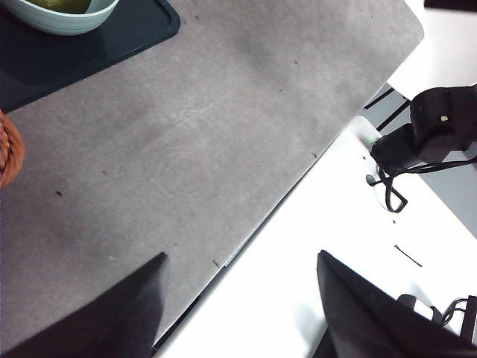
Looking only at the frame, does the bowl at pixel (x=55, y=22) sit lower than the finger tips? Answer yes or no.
No
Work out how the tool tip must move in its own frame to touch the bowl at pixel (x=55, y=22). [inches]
7.1 in left, then 3.8 in up, then 9.8 in forward
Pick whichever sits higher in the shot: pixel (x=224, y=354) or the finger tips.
The finger tips
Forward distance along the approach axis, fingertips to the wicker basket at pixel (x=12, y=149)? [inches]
4.8 in
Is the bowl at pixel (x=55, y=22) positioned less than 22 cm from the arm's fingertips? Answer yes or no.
No
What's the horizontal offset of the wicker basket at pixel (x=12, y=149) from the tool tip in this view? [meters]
0.162 m left
